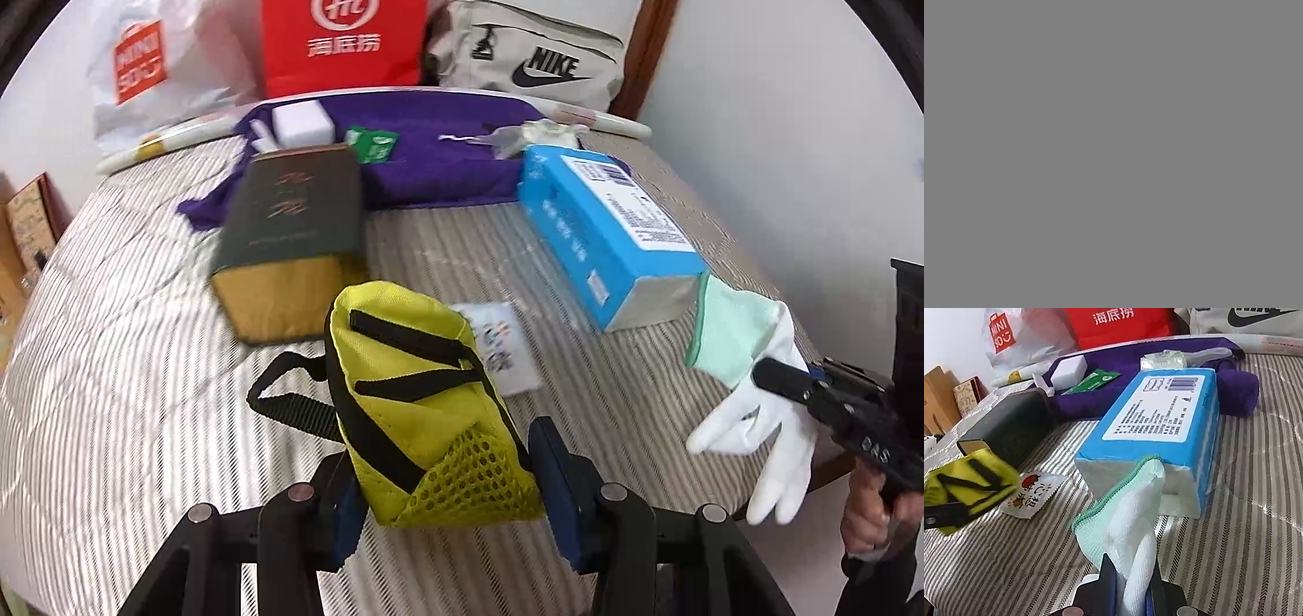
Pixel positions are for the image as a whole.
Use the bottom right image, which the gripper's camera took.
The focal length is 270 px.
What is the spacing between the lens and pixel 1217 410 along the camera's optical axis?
0.861ft

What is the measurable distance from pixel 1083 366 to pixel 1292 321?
40.5 centimetres

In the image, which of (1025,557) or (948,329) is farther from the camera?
(948,329)

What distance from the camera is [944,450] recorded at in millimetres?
491

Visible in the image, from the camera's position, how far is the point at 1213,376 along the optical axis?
0.822ft

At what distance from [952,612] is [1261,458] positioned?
0.325m

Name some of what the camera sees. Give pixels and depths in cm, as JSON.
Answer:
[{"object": "blue tissue pack", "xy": [1159, 424], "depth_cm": 19.5}, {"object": "white glove", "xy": [1137, 545], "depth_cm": 10.8}]

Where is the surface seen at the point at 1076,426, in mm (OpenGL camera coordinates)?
(-52, 50, -368)

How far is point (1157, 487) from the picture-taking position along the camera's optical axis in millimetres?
128

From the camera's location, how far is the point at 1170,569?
17.0cm

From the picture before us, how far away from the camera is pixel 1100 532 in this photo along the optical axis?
13.4 centimetres

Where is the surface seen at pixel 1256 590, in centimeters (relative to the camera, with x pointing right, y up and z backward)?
(9.1, -8.0, -13.8)

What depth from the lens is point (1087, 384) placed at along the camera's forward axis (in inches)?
17.14

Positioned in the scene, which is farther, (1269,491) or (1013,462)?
(1013,462)

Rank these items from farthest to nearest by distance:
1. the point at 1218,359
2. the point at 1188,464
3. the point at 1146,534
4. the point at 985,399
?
the point at 985,399 → the point at 1218,359 → the point at 1188,464 → the point at 1146,534

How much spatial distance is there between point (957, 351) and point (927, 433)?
1.999 ft

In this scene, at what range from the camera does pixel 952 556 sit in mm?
243

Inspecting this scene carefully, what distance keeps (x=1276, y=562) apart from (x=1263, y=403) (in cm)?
21.2
